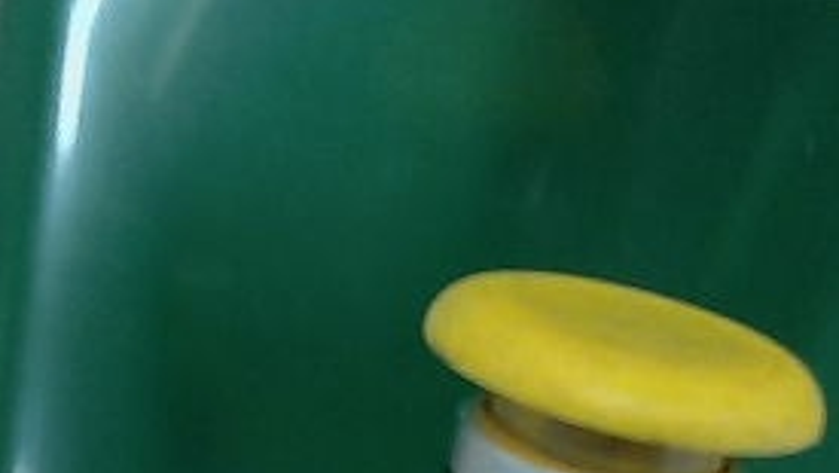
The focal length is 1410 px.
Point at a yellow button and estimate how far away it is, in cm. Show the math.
Location: (602, 355)
Endpoints: (427, 313), (824, 412)
Size in the image = √((824 - 427)² + (412 - 313)²) = 409 px
Actual size ≈ 4.2 cm
Distance = focal length × actual size / size in the image = 1410 × 4.2 / 409 = 14.5 cm
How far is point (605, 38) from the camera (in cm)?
17.9
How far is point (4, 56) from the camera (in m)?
0.177
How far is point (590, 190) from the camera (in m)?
0.185
